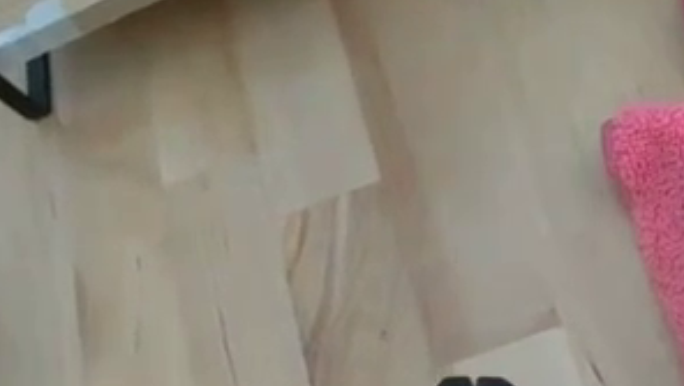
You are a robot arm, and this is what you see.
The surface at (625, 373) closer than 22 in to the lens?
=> Yes
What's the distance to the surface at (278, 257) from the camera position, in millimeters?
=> Approx. 296 mm
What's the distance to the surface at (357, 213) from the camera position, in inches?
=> Approx. 11.5 in
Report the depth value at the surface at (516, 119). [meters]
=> Approx. 0.288 m
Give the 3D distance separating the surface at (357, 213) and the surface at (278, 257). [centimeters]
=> Approx. 3.5 cm
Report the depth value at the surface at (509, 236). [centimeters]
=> Approx. 26.8 cm
